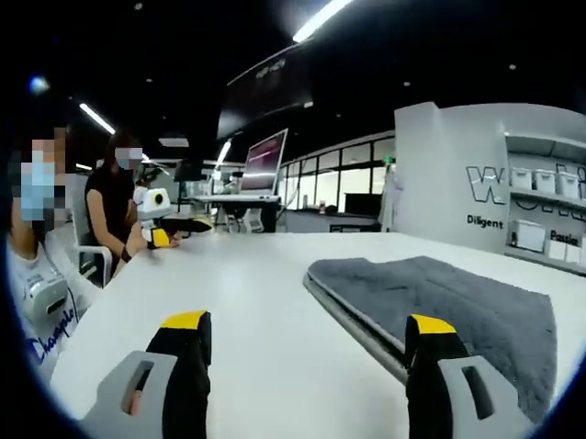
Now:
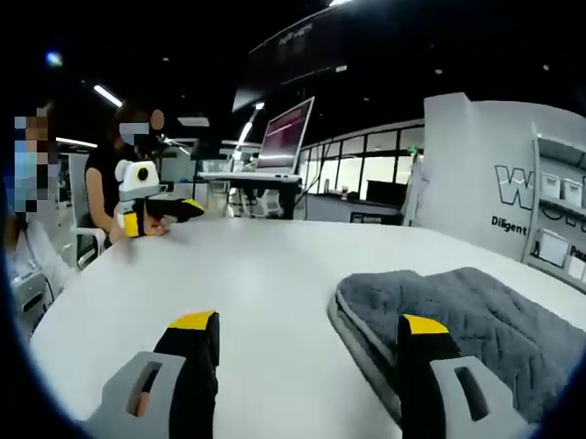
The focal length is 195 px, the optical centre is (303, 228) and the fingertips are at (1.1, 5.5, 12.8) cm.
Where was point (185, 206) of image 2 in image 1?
[197, 223]
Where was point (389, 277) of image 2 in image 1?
[344, 261]
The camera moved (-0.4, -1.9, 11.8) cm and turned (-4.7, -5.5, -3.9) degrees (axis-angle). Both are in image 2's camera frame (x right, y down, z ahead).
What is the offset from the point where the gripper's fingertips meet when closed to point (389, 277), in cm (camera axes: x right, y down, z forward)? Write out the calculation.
In image 1: (344, 261)
Lens distortion: too large to triangulate
Depth by eye: about 19.6 cm
Right of the camera: about 9.6 cm
Down from the camera: about 5.5 cm
From the fingertips = (right, down, depth) - fingertips = (9.6, 5.5, 19.6) - (1.1, 5.5, 12.8) = (8.5, 0.0, 6.8) cm
Between the fingers? no
